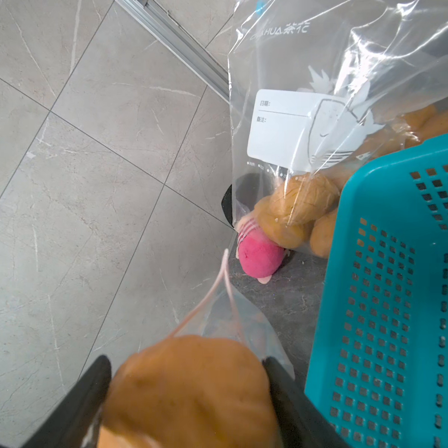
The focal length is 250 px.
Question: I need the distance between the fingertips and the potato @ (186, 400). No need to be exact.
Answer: about 1 inch

